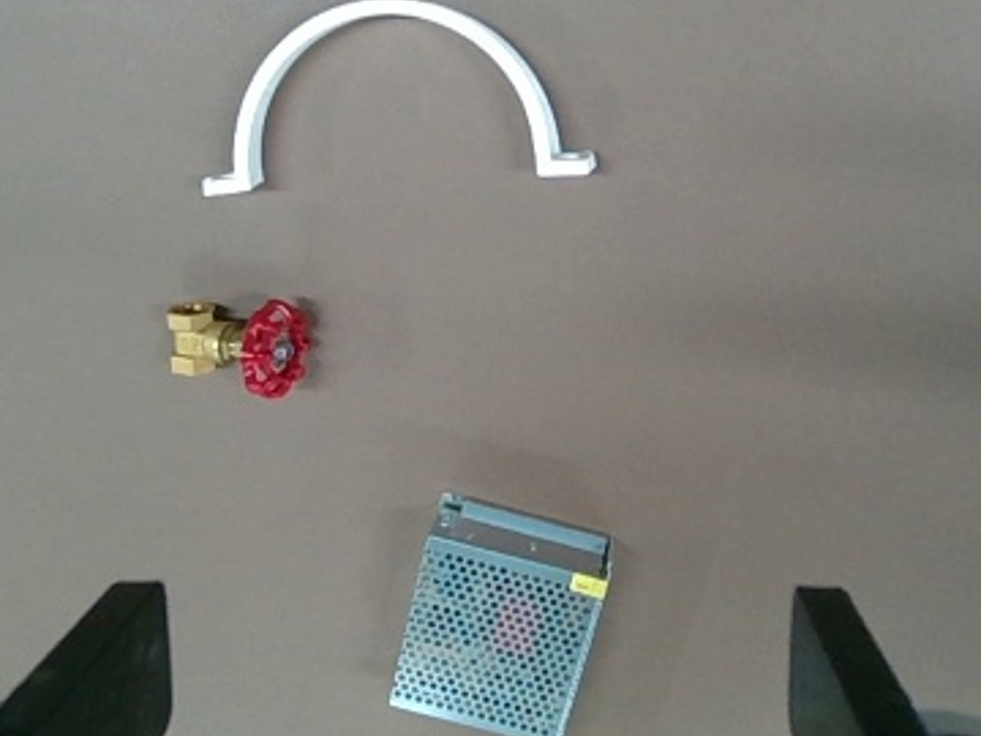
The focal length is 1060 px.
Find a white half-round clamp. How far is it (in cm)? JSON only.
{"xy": [557, 164], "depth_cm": 52.0}
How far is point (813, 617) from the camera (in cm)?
14.0
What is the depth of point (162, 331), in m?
0.58
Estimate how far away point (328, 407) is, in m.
0.58
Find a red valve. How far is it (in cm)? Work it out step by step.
Pixel: (273, 344)
Endpoints: (269, 397), (281, 300)
Size in the image = sqrt((281 - 269)**2 + (397 - 300)**2) = 98 px
Actual size ~ 5.1 cm
Depth = focal length * actual size / size in the image = 1060 * 5.1 / 98 = 55.2 cm
